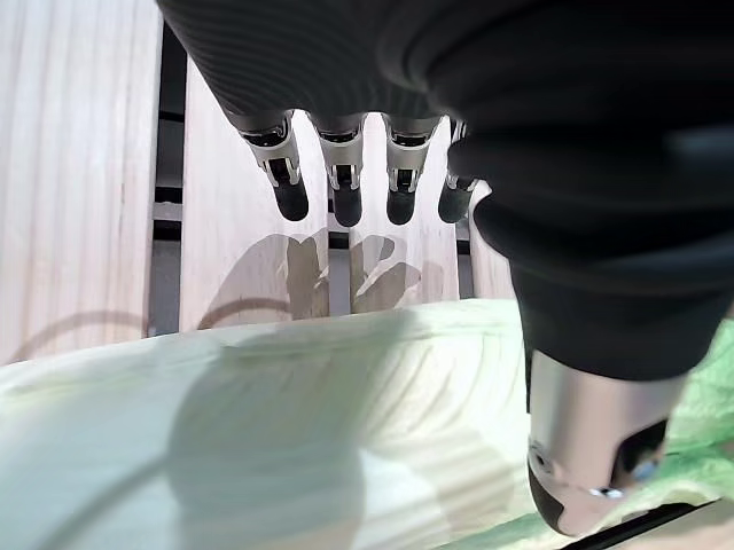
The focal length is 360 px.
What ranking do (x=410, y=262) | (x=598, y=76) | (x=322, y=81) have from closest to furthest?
(x=598, y=76) → (x=322, y=81) → (x=410, y=262)

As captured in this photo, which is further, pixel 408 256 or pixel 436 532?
pixel 408 256

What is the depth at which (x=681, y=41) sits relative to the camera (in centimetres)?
3.7

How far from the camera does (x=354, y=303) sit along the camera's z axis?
7.02 inches

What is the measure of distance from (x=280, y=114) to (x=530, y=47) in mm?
85

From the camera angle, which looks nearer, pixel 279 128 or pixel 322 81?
pixel 322 81

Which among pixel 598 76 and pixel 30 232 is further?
pixel 30 232

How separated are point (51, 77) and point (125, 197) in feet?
0.180

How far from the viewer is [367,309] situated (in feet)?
0.589

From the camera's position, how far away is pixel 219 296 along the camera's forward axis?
158mm

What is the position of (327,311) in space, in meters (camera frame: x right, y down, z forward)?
(-0.023, 0.007, 0.173)

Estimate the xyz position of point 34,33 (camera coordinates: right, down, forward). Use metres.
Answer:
(-0.138, -0.108, 0.142)

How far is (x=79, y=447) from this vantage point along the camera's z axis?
12.3 centimetres

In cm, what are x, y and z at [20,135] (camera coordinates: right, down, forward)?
(-13.9, -6.4, 13.9)

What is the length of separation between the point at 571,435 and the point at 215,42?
0.103 metres

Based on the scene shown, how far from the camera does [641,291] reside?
0.051m

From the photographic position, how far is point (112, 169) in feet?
0.491

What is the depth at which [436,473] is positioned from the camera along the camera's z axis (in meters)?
0.161

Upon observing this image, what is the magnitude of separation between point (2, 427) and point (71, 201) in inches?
3.39

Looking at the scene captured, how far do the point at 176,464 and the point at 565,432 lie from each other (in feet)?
0.427

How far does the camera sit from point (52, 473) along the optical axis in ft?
0.390

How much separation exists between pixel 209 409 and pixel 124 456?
0.030 m

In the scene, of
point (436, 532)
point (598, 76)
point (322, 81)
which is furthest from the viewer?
point (436, 532)
